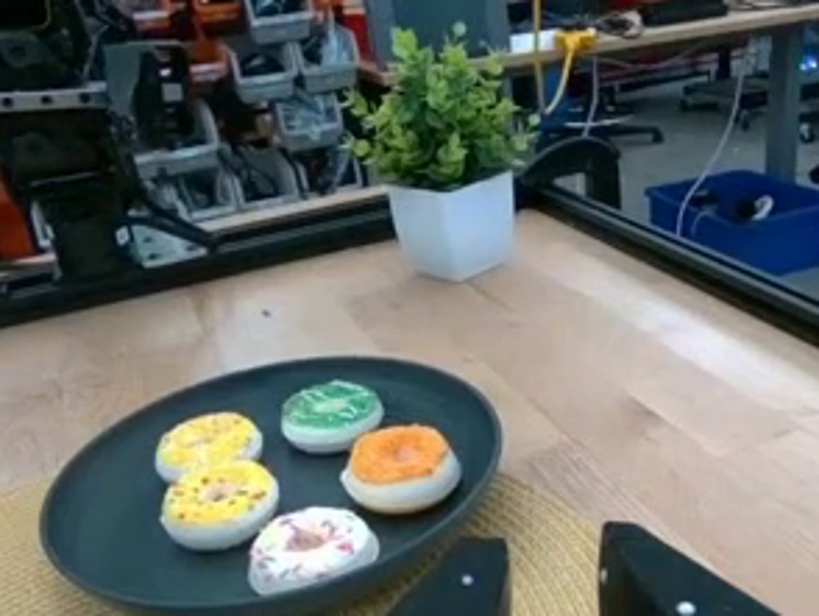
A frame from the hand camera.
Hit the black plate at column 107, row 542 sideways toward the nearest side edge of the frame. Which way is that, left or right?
Left.
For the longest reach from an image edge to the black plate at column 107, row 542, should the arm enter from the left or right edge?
Right.
